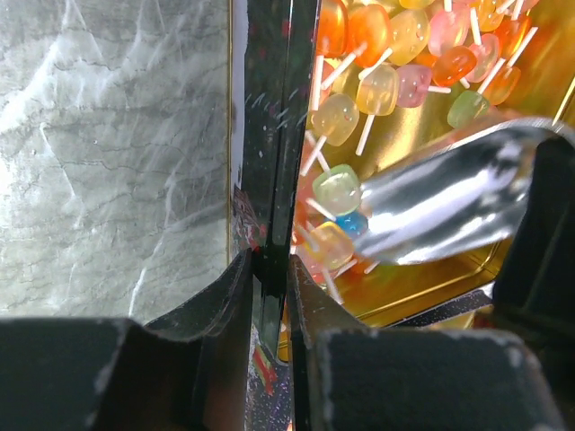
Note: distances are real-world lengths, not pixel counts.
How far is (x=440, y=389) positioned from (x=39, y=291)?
0.161 metres

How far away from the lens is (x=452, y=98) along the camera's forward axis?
185 millimetres

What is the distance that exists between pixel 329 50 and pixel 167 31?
0.060m

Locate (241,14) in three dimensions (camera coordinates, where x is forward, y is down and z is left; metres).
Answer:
(0.116, -0.067, 0.015)

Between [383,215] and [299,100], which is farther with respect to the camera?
[383,215]

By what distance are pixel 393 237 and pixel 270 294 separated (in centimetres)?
8.1

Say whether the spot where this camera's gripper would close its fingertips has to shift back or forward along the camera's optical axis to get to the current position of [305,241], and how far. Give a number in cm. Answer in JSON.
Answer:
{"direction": "forward", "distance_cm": 2.0}

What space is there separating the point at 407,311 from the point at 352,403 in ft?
0.630

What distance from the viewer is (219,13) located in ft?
0.407

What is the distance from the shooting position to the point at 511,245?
0.520 feet

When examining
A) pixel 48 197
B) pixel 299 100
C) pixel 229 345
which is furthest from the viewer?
pixel 48 197

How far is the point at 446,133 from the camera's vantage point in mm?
194

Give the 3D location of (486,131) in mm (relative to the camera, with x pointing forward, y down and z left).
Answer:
(144, -36, -83)

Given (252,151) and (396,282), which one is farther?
(396,282)

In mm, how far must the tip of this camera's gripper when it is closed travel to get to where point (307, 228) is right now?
29

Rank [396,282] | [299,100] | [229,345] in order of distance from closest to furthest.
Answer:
[229,345] < [299,100] < [396,282]

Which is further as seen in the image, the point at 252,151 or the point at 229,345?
the point at 252,151

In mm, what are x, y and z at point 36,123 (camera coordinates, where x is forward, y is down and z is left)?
(114, -31, 82)

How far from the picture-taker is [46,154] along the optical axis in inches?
4.72

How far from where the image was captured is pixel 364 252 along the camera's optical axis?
18.9cm

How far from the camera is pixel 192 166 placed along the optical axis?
148 mm

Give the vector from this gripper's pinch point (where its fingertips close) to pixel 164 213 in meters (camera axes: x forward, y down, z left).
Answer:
(0.003, -0.020, 0.047)

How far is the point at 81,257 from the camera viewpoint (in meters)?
0.144

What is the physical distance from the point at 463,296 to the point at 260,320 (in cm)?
14.3

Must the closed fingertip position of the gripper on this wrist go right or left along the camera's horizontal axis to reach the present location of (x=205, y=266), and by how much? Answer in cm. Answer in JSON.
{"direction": "left", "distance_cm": 3.5}

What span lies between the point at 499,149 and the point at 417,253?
0.219ft

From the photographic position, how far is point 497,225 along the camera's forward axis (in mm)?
187
